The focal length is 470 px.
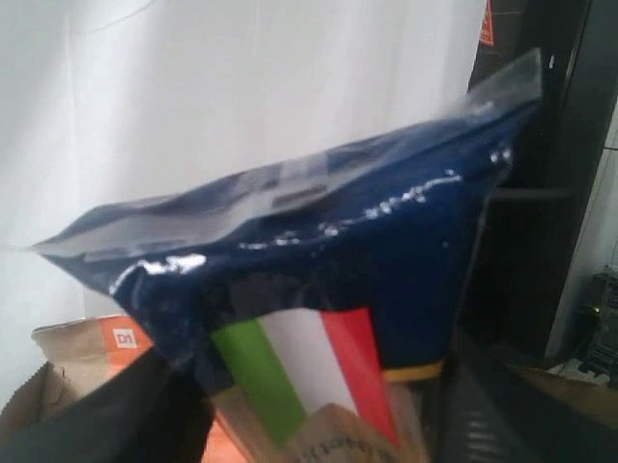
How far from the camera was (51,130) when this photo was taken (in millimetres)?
478

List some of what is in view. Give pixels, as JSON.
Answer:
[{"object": "blue spaghetti packet", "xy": [328, 251]}]

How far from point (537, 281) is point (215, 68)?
6.482 feet

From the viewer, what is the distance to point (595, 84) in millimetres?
2062

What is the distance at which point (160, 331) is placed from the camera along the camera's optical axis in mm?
82

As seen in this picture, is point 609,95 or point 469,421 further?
point 609,95

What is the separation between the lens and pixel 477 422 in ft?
0.250

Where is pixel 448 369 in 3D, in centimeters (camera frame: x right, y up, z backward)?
(2.6, -3.0, -8.9)

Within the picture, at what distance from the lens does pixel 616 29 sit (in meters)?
2.041

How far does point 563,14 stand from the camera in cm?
208.2

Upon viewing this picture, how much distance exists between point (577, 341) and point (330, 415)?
2421 mm

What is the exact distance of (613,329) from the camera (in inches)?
79.00

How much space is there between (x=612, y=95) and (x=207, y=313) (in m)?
2.431

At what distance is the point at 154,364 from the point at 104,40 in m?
0.481

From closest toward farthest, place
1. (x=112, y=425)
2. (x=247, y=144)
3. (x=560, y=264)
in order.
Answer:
(x=112, y=425) < (x=247, y=144) < (x=560, y=264)

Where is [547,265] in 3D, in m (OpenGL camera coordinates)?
(1.044, -0.244, -2.086)

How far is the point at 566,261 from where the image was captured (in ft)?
6.663

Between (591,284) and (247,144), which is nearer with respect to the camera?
(247,144)
